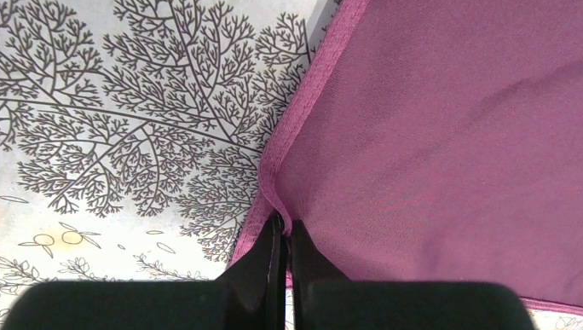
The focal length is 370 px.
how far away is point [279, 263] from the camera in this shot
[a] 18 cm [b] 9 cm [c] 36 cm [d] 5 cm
b
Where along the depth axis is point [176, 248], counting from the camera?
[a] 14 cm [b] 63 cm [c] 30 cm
a
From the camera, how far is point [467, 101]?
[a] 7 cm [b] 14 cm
b
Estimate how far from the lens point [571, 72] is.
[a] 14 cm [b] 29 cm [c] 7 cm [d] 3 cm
a
